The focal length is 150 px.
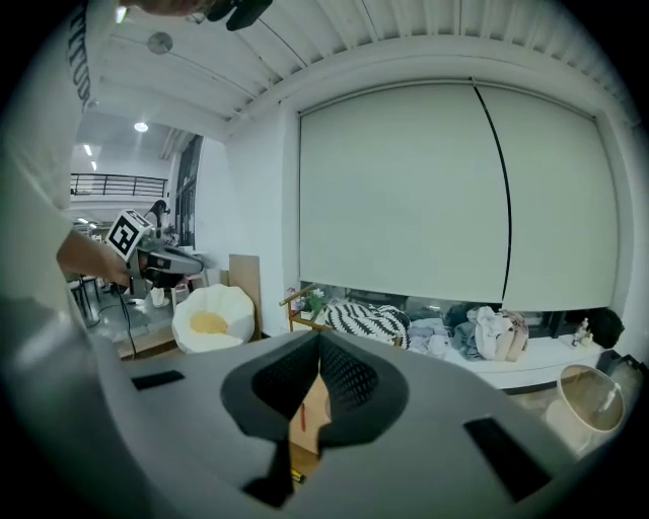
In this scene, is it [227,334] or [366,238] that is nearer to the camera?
[366,238]

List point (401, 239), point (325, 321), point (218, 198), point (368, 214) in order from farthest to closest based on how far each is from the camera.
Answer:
point (218, 198) → point (368, 214) → point (401, 239) → point (325, 321)

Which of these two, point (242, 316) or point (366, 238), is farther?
point (242, 316)

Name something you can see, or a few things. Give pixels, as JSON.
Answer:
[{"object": "red pen", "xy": [302, 416]}]

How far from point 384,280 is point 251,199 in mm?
1523

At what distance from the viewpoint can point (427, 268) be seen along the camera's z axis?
96.9 centimetres

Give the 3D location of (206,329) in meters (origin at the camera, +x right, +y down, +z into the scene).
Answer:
(-1.131, 0.709, 1.209)

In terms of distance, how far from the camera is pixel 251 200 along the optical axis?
151.4 cm

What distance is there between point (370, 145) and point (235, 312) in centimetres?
203.5

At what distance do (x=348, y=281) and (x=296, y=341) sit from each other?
1.22 metres

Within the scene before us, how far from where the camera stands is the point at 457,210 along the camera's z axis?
82.6 centimetres

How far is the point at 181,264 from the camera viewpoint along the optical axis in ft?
0.75

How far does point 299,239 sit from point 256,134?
1.39 meters

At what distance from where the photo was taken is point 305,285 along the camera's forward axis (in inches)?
61.49

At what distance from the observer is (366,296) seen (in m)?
1.40

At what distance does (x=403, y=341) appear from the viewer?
0.70 metres

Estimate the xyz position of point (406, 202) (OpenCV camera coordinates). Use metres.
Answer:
(0.604, -0.399, 0.996)

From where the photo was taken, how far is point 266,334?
5.337 ft
